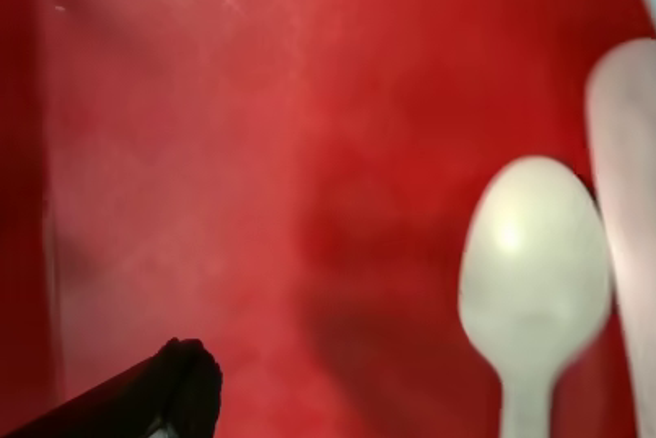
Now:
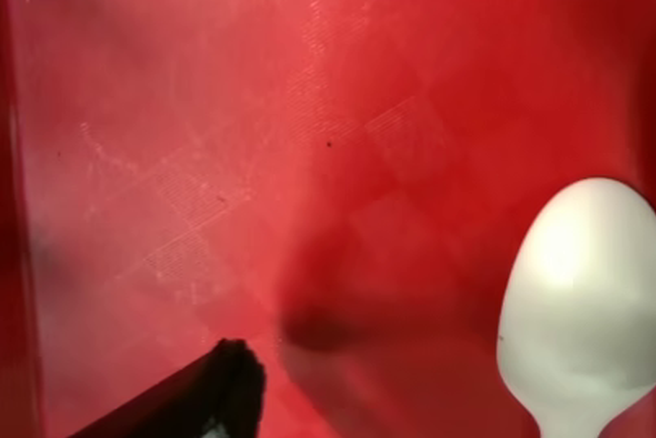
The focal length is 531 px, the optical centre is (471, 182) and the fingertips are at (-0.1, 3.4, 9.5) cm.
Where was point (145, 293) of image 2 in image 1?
[152, 274]
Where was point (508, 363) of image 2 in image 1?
[469, 318]
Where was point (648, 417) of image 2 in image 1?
[593, 364]
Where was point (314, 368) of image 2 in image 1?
[305, 336]
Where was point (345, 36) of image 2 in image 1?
[321, 47]
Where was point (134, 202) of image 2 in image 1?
[143, 193]
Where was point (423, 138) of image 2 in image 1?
[387, 128]
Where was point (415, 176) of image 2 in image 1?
[382, 161]
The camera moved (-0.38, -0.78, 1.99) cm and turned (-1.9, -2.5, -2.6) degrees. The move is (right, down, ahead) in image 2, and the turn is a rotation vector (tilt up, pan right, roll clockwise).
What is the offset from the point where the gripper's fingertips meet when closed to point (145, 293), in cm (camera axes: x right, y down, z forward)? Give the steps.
Same point in image 1: (152, 274)
Lens distortion: small
Without the rotation = (152, 274) rotated by (1.9, 2.5, 2.6) degrees = (181, 240)
Shift in y = 240 - 293 = -53 px
Pixels from centre = 240 - 182 = 58 px
Depth = (focal length · move down - pixels from centre · move ahead) / shift = (531 · (-0.78) - 58 · 1.99) / (-53) = (-414.18 - 115.42) / (-53) = -529.6 / (-53) = 10.0 cm
Right of the camera = (x - centre x) · depth / focal length = (145 - 471) · 10.0 / 531 = -6.1 cm
Down from the camera = (y - centre y) · depth / focal length = (293 - 182) · 10.0 / 531 = 2.1 cm
Offset = (right, down, depth) - fingertips = (-6.1, 2.1, 10.0) - (-0.1, 3.4, 9.5) = (-6.0, -1.3, 0.5) cm
Would closing now pinch that exact spot? no
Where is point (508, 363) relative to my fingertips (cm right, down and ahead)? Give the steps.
Same point in image 1: (469, 318)
Lens distortion: small
Without the rotation = (469, 318) rotated by (1.9, 2.5, 2.6) degrees = (486, 300)
Shift in y = 300 - 363 = -63 px
Pixels from centre = 300 - 182 = 118 px
Depth = (focal length · move down - pixels from centre · move ahead) / shift = (531 · (-0.78) - 118 · 1.99) / (-63) = (-414.18 - 234.82) / (-63) = -649 / (-63) = 10.3 cm
Right of the camera = (x - centre x) · depth / focal length = (508 - 471) · 10.3 / 531 = 0.7 cm
Down from the camera = (y - centre y) · depth / focal length = (363 - 182) · 10.3 / 531 = 3.5 cm
Offset = (right, down, depth) - fingertips = (0.7, 3.5, 10.3) - (-0.1, 3.4, 9.5) = (0.8, 0.1, 0.8) cm
Would closing now pinch that exact spot? maybe
